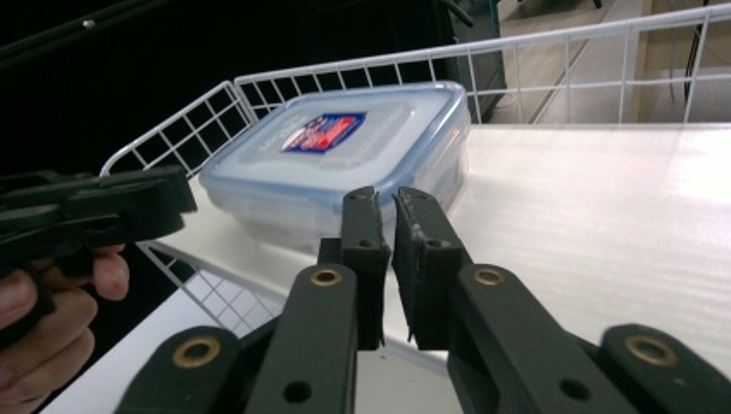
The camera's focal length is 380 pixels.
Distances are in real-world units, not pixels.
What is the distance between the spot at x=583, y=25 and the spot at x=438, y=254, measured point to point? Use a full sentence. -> distance from the spot at x=583, y=25 to the spot at x=438, y=254 is roughly 127.5 in
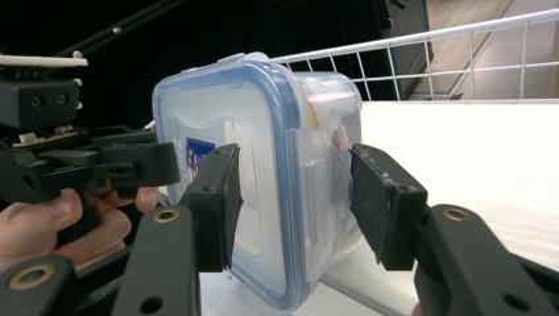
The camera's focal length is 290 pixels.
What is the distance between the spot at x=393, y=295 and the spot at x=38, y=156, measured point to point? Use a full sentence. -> distance from the spot at x=393, y=295 to the spot at x=38, y=156 is roughly 8.1 in
